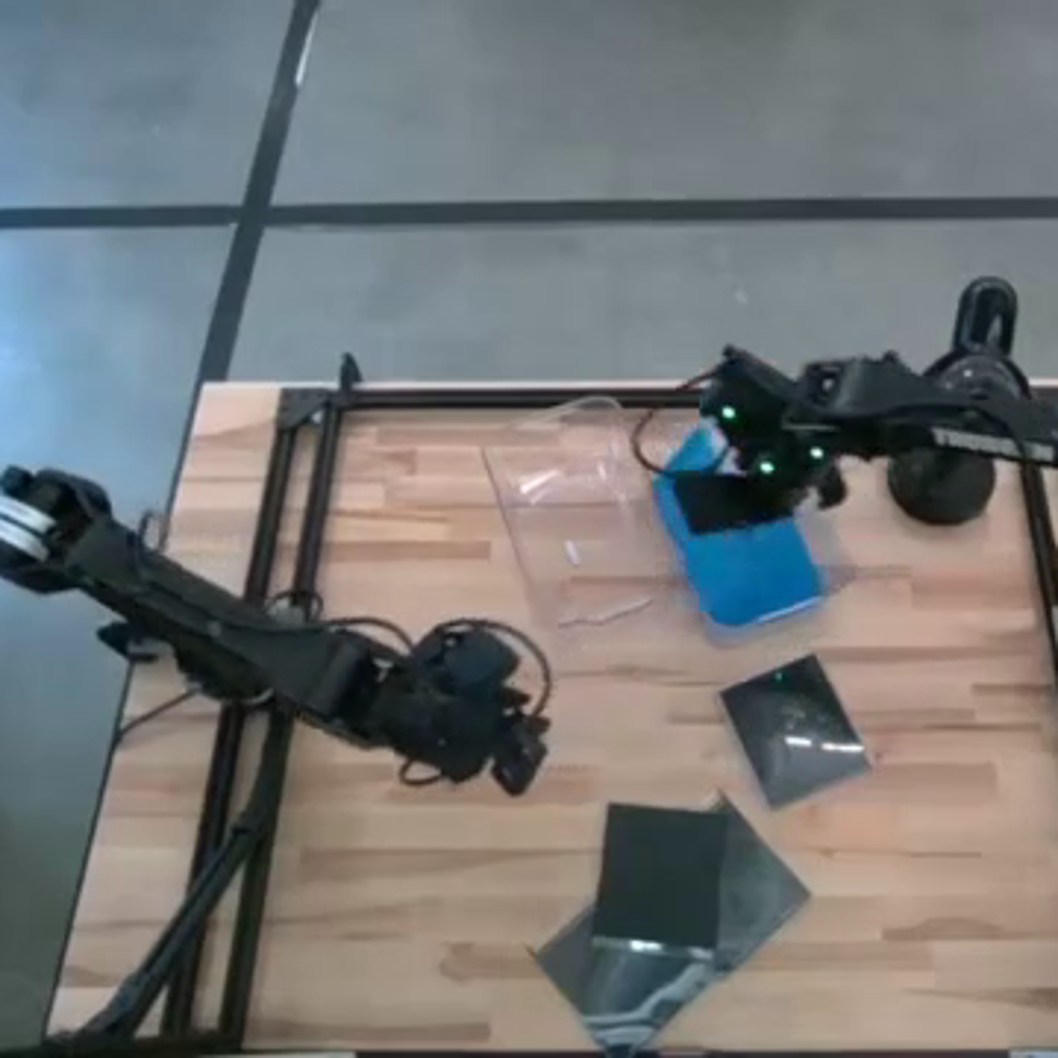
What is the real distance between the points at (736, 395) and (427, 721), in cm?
36.2
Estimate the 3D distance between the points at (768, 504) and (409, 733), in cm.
38.0
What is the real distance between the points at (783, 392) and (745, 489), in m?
0.130
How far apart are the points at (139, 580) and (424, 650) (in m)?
0.285
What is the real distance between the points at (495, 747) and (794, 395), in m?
0.402
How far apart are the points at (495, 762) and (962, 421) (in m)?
0.485
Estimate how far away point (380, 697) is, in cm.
74.5
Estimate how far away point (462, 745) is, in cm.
73.7
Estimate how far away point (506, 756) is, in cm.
81.5
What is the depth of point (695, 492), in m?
0.854
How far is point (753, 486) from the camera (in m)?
0.878
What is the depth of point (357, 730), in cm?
73.8
